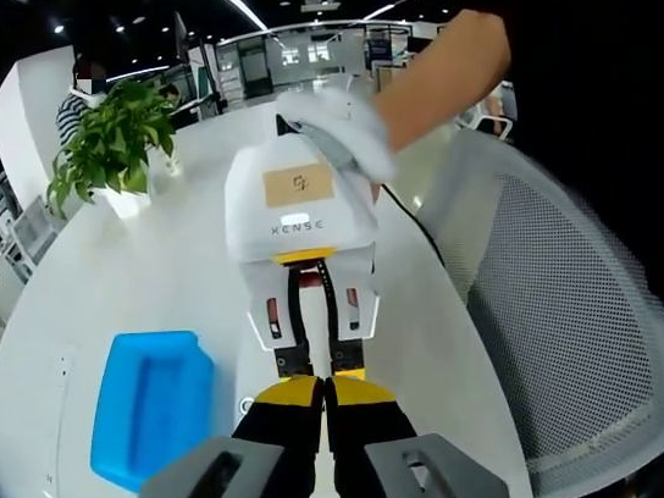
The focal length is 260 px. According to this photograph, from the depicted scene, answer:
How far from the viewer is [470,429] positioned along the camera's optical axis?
16.0 centimetres

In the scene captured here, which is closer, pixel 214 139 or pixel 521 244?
pixel 521 244

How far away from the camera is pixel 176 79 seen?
364.5 centimetres

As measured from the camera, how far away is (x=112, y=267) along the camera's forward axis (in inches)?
14.67

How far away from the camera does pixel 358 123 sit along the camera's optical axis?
91 mm

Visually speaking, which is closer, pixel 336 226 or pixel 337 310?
pixel 336 226

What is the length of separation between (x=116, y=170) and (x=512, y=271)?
709mm

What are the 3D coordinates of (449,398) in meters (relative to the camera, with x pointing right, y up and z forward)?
(0.108, -0.133, 0.186)

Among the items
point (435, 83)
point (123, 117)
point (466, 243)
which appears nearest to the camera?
point (435, 83)

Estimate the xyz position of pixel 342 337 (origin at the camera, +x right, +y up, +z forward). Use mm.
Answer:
(7, -56, 156)

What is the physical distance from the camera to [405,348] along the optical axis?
0.232 m

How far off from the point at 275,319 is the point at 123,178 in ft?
1.746

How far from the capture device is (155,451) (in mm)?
149

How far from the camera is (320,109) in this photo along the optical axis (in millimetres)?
91

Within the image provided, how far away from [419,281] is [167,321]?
32.2 cm

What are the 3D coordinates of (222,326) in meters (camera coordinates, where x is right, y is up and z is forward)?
(-0.126, -0.089, 0.269)

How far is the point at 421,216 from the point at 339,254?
27.0 centimetres

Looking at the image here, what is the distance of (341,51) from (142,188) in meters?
5.922

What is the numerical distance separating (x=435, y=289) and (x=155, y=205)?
640 mm

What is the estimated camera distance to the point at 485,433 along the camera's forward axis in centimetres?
15.3

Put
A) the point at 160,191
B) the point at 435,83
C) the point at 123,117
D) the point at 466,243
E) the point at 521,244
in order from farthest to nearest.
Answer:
1. the point at 160,191
2. the point at 123,117
3. the point at 466,243
4. the point at 521,244
5. the point at 435,83

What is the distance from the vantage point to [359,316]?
6.20 inches

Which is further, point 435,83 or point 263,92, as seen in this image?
point 263,92
